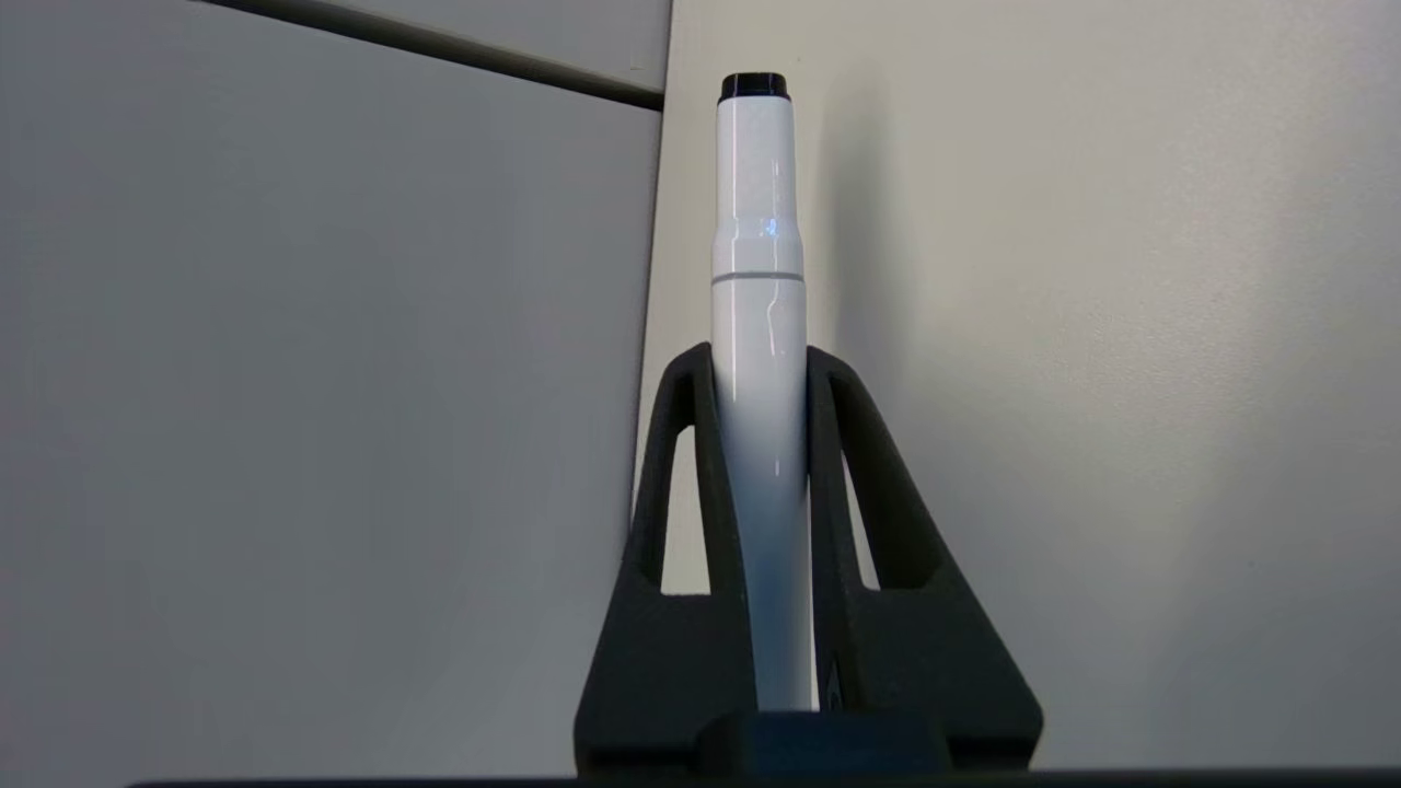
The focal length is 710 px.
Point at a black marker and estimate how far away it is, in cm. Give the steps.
Position in the image: (757, 362)
Opposite edges: (717, 393), (805, 391)
Span in the image = sqrt((805 - 717)^2 + (393 - 391)^2) = 88 px
Physical span ≈ 1.4 cm
Distance = focal length * physical span / span in the image = 710 * 1.4 / 88 = 11.3 cm
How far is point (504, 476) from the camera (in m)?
0.204
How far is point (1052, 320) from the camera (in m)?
0.141
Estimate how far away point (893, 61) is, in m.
0.157
